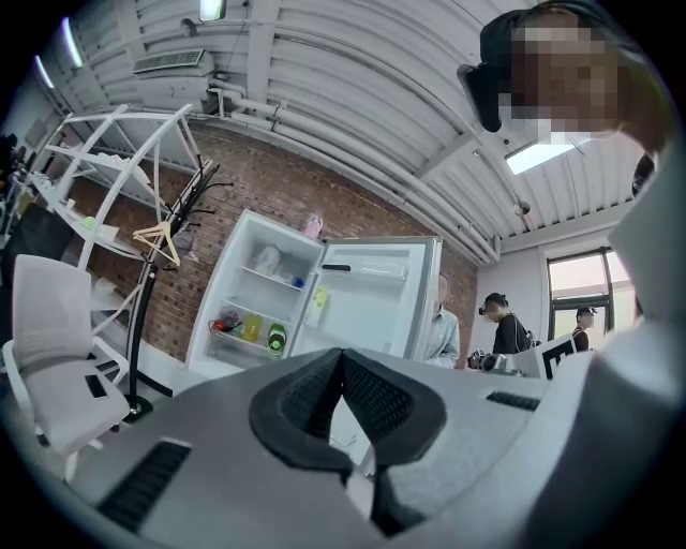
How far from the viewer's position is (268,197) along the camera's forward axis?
1.302m

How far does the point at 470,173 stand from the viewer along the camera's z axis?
4.511ft

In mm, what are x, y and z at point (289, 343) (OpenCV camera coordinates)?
(-245, 329, 693)

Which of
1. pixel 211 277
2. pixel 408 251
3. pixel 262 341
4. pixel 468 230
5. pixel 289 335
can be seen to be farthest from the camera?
pixel 468 230

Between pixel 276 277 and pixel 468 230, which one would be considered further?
pixel 468 230

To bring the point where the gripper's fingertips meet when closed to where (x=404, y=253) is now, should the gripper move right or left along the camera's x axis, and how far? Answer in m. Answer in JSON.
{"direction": "right", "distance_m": 0.198}

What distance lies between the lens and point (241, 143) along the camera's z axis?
1.251 meters

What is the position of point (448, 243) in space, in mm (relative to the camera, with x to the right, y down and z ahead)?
(1550, -422, 2122)

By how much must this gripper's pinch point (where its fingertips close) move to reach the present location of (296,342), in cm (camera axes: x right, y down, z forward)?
(-20.9, 24.9, 54.2)

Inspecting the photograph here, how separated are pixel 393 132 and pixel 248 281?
1.907 m

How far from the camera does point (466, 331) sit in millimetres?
2067

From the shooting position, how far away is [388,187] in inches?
63.24

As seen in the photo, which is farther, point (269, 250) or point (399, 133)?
point (399, 133)

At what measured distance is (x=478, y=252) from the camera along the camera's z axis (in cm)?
201.8

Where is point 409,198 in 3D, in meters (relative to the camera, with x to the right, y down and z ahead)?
(0.743, -0.820, 1.636)

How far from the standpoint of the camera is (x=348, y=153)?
4.373 feet

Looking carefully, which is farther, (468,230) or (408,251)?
(468,230)

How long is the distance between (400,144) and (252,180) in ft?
5.020

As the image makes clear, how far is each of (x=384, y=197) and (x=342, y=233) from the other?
0.745m

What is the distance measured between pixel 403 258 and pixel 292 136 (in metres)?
1.551

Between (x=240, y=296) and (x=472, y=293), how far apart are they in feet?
10.110

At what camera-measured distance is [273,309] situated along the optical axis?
1.086m

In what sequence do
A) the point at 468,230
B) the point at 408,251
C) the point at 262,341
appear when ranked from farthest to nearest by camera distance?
the point at 468,230
the point at 262,341
the point at 408,251

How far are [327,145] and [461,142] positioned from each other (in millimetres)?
1238

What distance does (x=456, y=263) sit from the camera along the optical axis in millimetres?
2140

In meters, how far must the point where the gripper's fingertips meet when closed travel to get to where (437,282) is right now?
0.462

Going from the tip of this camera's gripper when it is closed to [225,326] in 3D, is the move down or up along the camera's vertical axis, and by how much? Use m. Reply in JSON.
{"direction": "down", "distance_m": 0.226}
